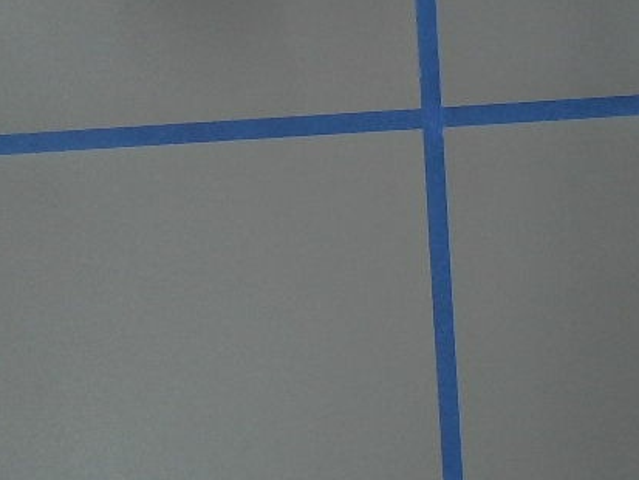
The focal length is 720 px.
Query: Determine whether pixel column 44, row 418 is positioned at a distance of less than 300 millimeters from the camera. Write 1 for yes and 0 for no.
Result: 0
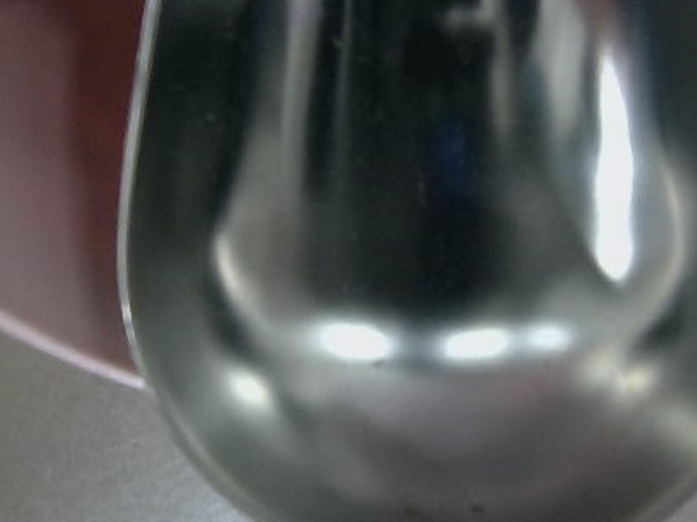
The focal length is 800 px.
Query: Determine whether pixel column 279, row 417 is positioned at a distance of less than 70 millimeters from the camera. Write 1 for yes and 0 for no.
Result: 0
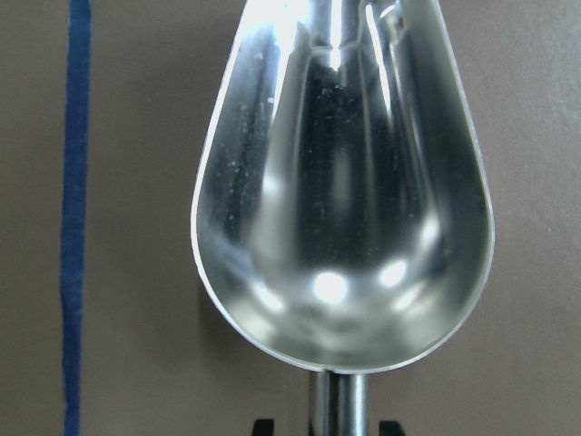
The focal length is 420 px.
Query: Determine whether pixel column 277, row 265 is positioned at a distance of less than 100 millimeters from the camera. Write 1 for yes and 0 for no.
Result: 0
